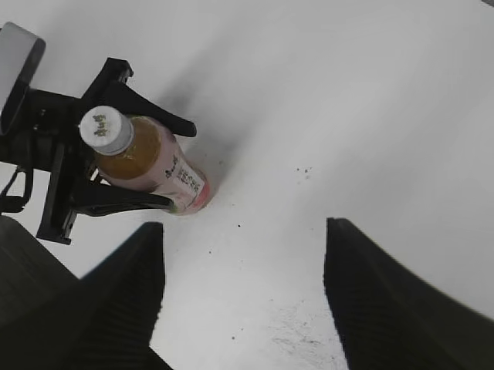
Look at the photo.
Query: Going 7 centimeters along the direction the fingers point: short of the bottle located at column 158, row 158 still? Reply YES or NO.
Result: YES.
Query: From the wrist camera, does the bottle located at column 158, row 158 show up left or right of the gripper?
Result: Left.
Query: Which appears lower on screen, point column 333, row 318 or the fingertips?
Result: Point column 333, row 318.
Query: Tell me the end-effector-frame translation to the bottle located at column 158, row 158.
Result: Left 6.2 centimeters, down 3.5 centimeters, forward 16.3 centimeters.
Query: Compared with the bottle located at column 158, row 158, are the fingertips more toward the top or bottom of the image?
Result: Bottom.
